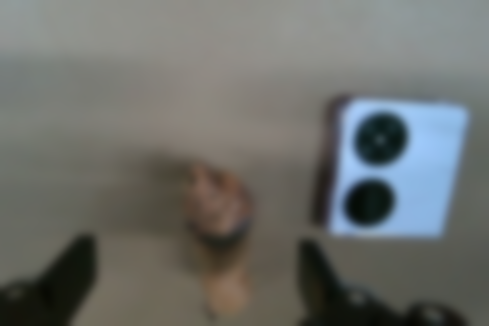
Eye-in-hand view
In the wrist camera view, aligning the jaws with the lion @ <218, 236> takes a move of 10 mm to the right and 3 mm up.
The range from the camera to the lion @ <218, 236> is 184 mm.
